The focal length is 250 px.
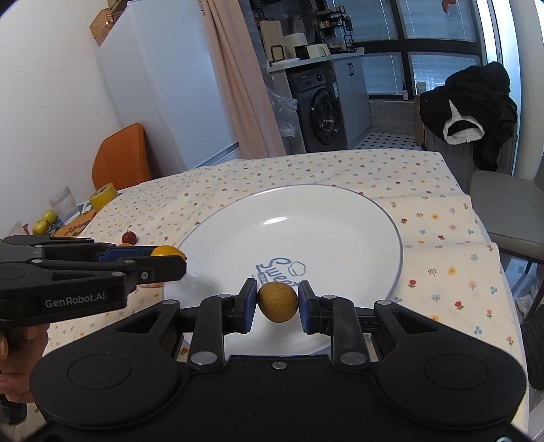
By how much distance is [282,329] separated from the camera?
179 millimetres

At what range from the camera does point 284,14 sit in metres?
1.90

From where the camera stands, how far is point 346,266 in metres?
0.21

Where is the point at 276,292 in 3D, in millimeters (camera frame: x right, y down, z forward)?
(-2, 34, 125)

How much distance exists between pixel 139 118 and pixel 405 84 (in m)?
2.37

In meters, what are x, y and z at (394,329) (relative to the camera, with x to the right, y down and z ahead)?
(0.035, 0.032, 0.068)

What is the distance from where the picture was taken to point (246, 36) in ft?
3.27

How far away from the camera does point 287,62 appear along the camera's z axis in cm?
135.0

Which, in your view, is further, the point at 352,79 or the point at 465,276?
the point at 352,79

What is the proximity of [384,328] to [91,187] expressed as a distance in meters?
1.54

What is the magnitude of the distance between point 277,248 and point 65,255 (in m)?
0.20

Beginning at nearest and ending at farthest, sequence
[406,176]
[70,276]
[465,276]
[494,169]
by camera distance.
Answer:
[70,276] < [465,276] < [406,176] < [494,169]

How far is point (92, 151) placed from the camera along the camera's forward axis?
109.1 cm

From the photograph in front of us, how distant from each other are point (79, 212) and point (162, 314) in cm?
81.6

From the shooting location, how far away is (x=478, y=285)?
158mm

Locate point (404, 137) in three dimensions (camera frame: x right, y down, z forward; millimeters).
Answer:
(1262, -888, 2235)

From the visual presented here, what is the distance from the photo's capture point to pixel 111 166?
43.70 inches

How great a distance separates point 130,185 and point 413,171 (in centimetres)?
122.9

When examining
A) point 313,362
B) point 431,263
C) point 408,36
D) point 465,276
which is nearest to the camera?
point 313,362

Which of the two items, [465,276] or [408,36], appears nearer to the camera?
[465,276]

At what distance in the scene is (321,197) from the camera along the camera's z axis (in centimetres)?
26.6

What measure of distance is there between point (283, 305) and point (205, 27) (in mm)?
1299

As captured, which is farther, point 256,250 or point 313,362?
point 256,250
